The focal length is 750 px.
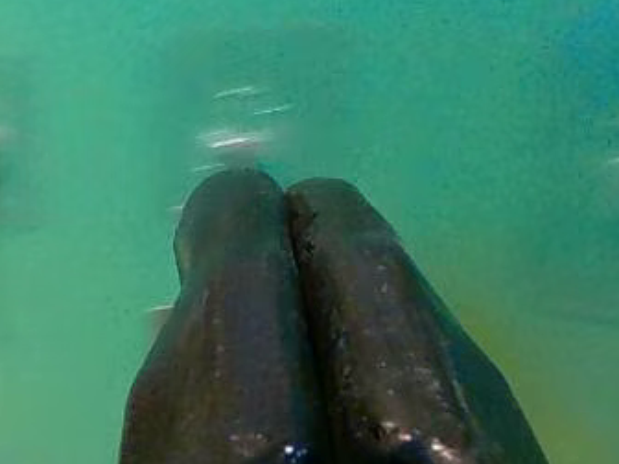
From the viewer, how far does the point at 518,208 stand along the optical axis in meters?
0.135

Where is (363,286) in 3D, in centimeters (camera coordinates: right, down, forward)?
(0.5, 0.5, 7.1)

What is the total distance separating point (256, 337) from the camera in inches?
2.51

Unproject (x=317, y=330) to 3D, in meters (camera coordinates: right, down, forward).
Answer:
(0.001, 0.009, 0.070)

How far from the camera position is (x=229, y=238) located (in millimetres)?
75

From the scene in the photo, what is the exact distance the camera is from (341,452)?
0.063 metres

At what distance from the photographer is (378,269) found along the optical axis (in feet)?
0.240

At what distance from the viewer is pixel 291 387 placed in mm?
62

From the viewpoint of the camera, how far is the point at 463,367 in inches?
2.62

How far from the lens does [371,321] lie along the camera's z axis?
0.068 metres

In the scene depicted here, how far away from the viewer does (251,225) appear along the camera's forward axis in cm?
7.8

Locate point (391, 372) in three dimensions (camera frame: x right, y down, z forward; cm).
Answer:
(0.7, 1.1, 6.4)
